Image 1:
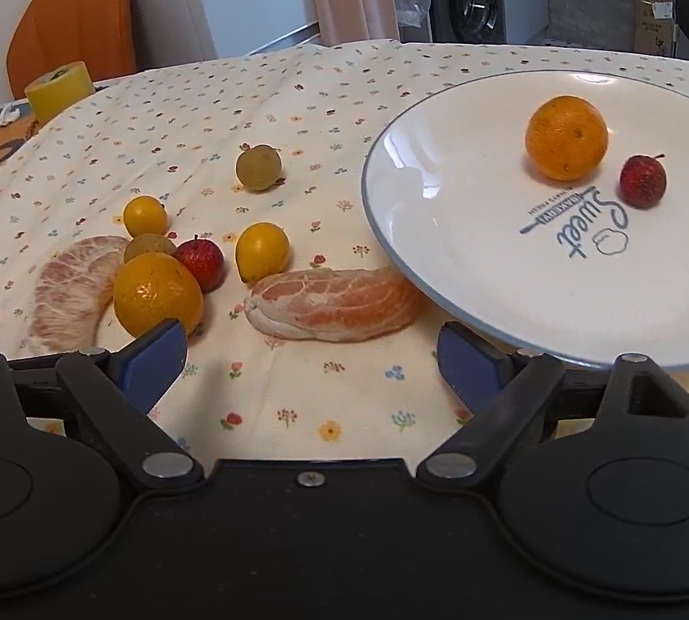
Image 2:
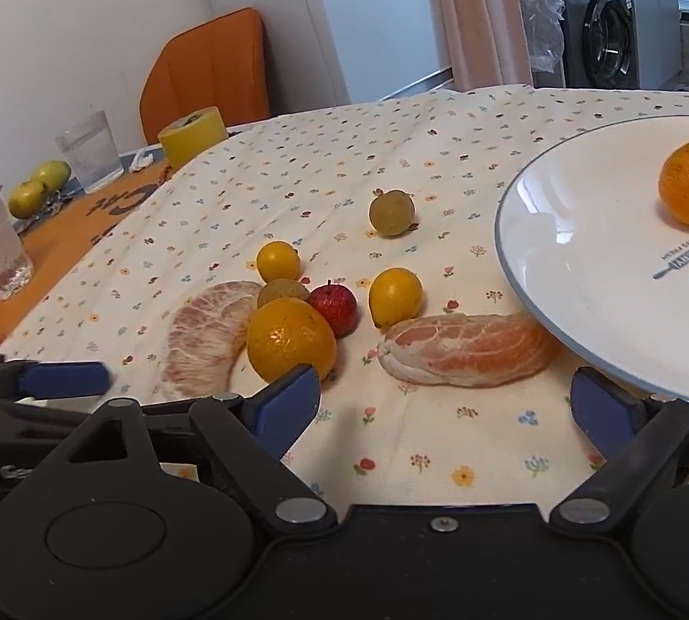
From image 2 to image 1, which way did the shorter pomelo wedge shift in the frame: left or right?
left
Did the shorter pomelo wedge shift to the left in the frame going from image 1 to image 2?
no
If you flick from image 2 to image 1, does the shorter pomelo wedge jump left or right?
left
